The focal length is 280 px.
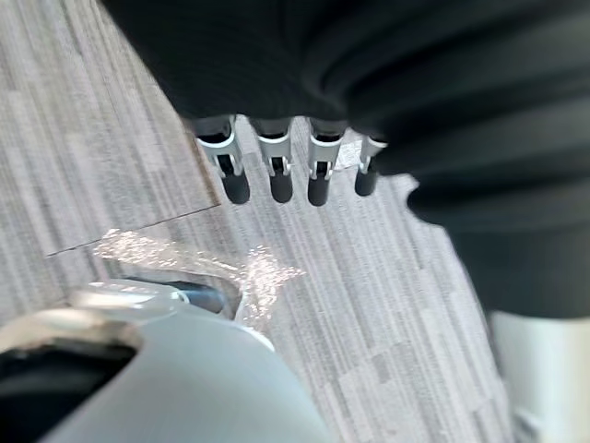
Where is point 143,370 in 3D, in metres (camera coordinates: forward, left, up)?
(0.134, 0.077, -0.068)

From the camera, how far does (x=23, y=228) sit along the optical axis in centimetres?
42.6

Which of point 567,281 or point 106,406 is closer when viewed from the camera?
point 567,281

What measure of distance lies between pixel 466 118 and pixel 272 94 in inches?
2.03

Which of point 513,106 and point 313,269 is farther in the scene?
point 313,269

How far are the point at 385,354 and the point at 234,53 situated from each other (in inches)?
26.58

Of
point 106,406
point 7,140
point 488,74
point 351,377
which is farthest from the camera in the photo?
point 351,377

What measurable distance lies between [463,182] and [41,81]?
63.8cm

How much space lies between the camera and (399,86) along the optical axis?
0.175 ft

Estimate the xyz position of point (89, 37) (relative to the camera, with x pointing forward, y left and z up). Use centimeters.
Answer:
(47.0, 36.4, 32.8)

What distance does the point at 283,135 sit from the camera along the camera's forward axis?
14.1cm

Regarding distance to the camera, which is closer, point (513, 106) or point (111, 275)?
point (513, 106)

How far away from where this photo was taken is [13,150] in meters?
0.42

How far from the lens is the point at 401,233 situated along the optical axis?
660 millimetres

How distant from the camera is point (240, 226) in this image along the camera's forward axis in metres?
0.54

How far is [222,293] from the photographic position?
0.52 meters

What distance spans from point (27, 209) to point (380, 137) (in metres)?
0.57

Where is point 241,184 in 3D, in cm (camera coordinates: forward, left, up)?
(15.6, 3.5, 2.6)

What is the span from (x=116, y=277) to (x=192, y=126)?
467mm

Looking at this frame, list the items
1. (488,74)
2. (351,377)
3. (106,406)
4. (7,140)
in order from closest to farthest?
(488,74), (106,406), (7,140), (351,377)

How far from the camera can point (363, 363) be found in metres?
0.61

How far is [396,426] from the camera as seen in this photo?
623mm

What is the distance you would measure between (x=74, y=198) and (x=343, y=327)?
0.55 metres
